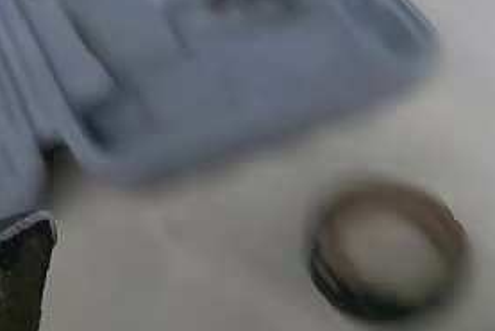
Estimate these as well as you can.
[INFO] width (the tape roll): 4.6cm
